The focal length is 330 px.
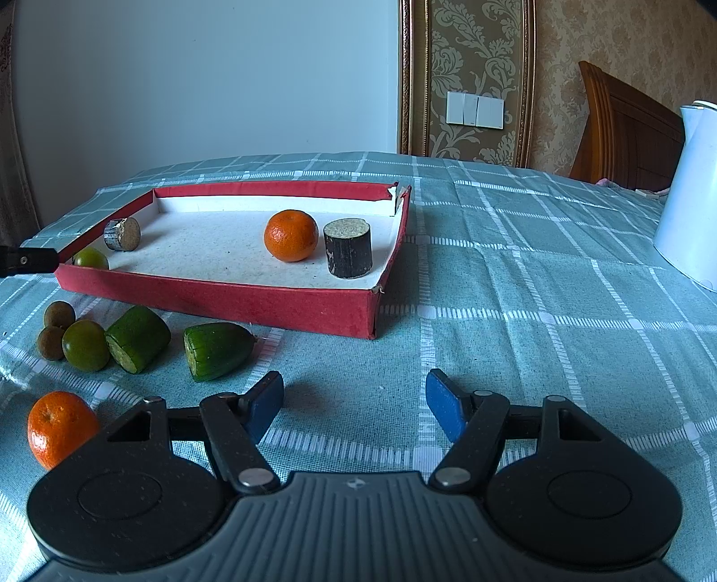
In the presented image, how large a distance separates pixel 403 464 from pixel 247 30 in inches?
37.84

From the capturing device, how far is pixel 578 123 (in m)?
0.84

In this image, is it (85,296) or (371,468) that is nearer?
(371,468)

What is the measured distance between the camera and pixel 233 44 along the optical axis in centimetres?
64.6

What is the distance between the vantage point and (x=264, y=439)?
140 mm

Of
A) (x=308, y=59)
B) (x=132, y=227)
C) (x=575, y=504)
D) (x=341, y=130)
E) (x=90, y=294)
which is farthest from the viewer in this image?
(x=341, y=130)

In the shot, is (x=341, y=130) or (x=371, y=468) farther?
(x=341, y=130)

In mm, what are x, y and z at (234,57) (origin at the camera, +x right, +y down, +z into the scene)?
(-316, -629, 670)

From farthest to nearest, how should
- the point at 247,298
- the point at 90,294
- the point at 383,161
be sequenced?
1. the point at 383,161
2. the point at 90,294
3. the point at 247,298

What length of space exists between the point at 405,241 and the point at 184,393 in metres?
0.22

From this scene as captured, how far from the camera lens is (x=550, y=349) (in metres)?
0.18

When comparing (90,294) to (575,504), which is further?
(90,294)

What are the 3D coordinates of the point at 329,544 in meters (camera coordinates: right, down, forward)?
(-0.004, 0.037, 0.040)

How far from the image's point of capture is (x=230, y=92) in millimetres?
724

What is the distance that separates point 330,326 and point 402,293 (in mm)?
65

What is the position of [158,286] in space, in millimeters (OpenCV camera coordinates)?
(-133, -8, 199)

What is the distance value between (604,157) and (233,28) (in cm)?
113.5

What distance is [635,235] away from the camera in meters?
0.35

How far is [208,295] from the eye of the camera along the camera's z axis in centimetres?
19.4

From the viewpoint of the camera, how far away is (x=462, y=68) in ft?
2.25

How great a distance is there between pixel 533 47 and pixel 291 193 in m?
0.88

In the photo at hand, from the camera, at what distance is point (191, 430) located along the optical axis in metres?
0.08

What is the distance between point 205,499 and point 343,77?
929 millimetres
